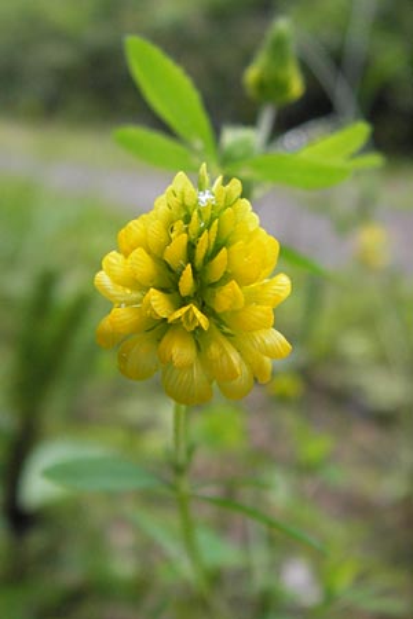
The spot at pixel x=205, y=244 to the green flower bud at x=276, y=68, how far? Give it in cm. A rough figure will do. Roughly 4 centimetres in a straight line.
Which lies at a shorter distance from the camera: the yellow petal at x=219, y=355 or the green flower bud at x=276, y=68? It looks like the yellow petal is nearer.
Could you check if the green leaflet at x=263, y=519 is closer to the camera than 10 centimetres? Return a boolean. true
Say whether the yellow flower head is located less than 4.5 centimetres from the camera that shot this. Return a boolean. false
